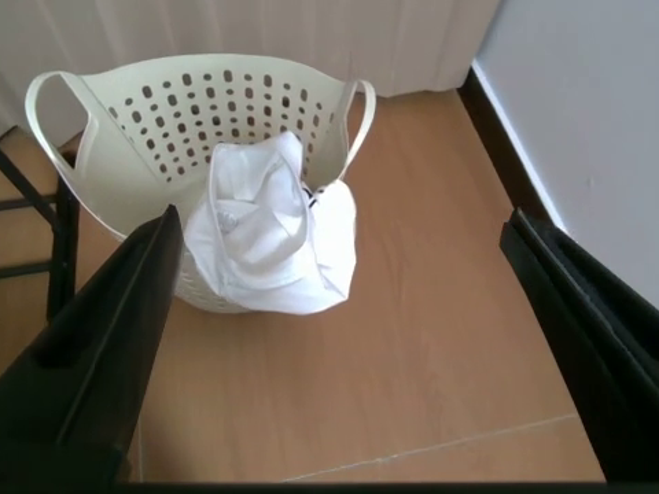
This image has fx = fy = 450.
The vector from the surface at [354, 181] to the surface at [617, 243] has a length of 20.4 in.
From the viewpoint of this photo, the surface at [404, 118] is 44.5 in away.
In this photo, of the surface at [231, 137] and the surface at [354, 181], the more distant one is the surface at [354, 181].
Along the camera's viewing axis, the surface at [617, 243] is 30.7 in out.
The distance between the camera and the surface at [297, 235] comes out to 20.8 in.
